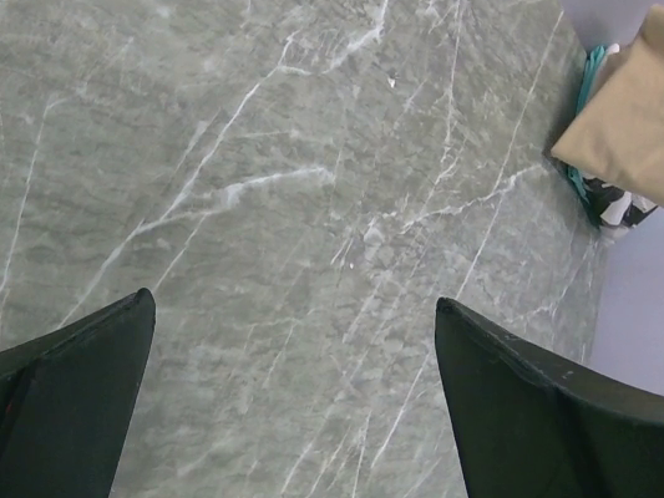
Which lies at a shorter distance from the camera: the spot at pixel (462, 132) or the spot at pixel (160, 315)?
the spot at pixel (160, 315)
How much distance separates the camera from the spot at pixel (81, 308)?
~243 mm
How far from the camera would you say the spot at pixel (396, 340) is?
~428 mm
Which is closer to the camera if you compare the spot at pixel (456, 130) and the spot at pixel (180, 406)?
the spot at pixel (180, 406)
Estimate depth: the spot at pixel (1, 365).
~87 mm
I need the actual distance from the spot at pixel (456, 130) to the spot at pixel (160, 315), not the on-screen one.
~341 mm
